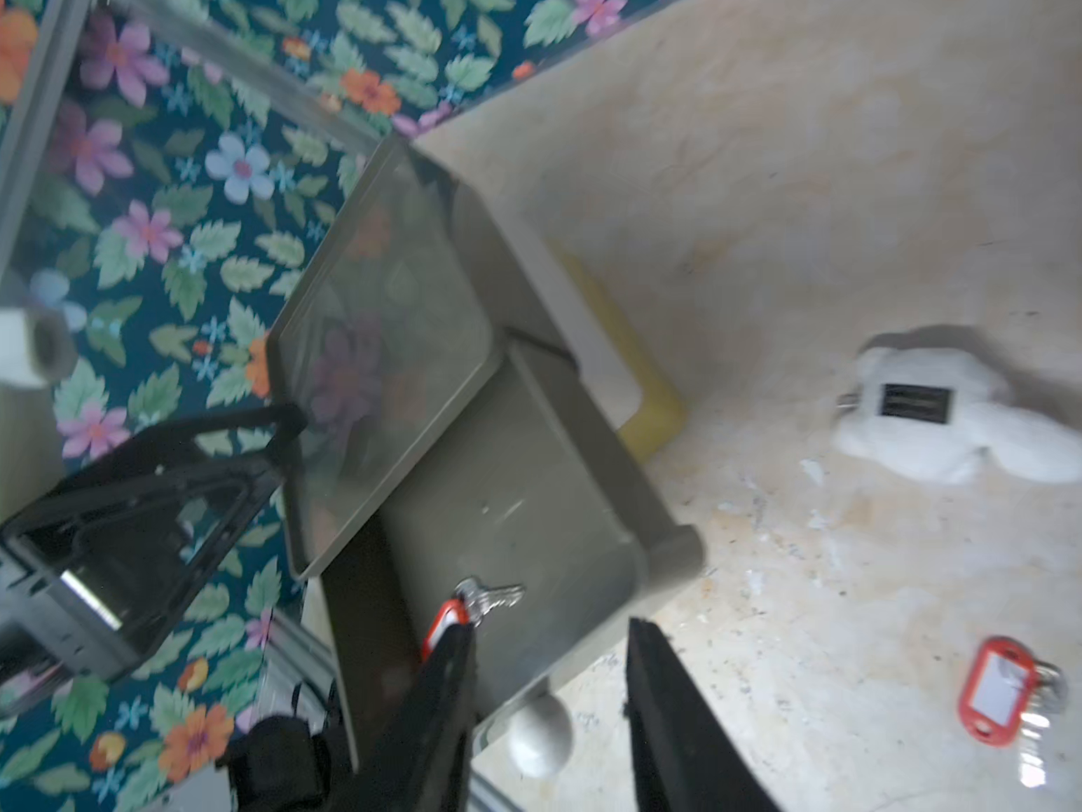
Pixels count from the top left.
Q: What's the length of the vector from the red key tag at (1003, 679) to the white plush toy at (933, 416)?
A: 5.0 in
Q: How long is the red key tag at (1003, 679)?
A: 2.0 in
